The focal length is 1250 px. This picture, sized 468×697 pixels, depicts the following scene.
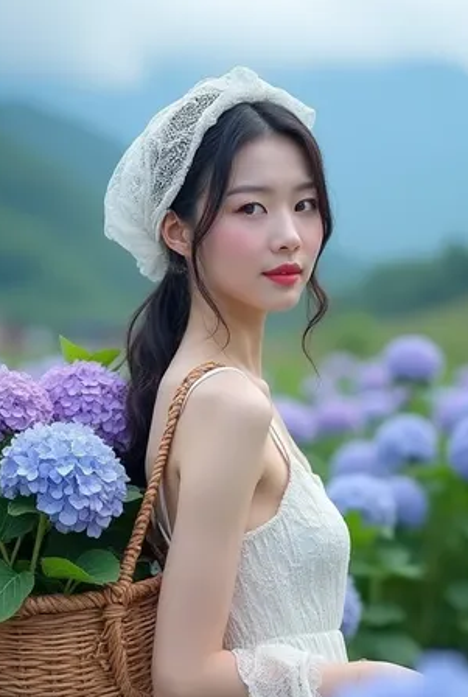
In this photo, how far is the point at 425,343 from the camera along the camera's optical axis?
13.6 ft

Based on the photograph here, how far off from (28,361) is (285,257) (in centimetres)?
342

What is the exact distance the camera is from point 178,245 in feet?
5.62

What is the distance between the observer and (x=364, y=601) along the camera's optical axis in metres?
3.24

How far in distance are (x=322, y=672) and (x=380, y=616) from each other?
1.48 m

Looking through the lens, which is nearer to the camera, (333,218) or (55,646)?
(55,646)

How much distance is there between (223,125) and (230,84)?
66 mm

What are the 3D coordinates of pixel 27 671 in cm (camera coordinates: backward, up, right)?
(-140, -37, -24)

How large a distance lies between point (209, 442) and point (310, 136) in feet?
1.60

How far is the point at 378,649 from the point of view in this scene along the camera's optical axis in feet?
9.28

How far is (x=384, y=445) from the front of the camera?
3.44 m

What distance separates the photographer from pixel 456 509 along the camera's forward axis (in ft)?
12.1

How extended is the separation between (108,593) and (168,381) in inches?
11.5

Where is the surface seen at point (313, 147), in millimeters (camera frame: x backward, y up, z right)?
(-1666, 266, 105)

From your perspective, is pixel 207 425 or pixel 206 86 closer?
pixel 207 425

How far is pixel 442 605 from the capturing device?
3.64 meters

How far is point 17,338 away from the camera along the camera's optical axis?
6.40m

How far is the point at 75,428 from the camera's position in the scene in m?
1.43

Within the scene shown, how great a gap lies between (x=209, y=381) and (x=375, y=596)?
165cm

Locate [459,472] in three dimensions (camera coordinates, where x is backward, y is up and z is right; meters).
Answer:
(-3.13, -0.31, 0.57)
